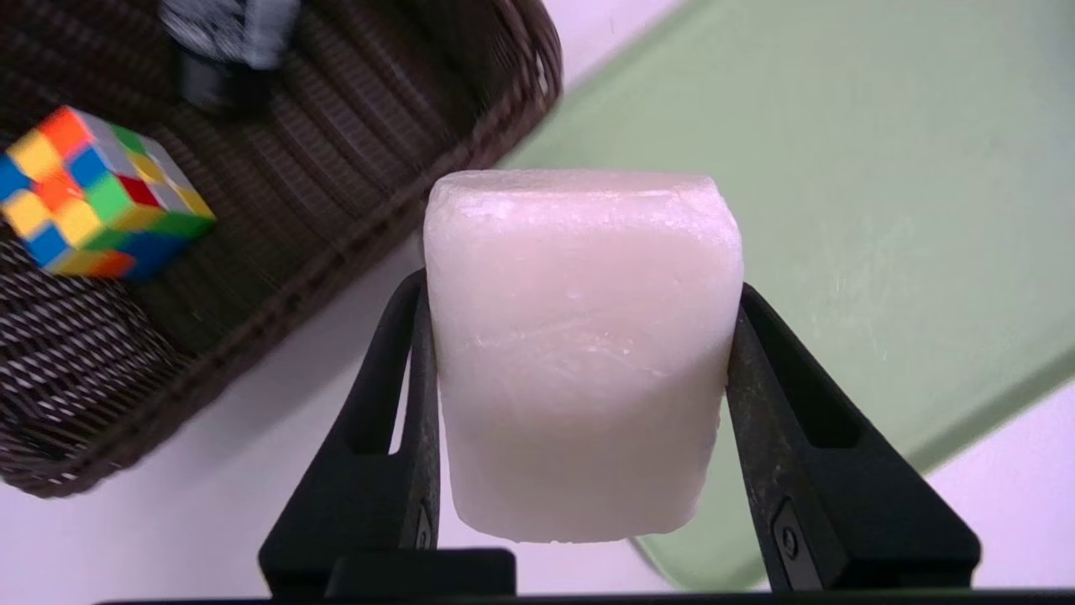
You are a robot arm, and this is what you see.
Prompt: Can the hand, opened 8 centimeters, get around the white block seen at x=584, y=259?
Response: yes

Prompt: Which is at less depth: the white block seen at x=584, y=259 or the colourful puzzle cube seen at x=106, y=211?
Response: the white block

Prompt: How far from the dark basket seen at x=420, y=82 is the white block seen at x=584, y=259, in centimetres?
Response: 23.8 centimeters

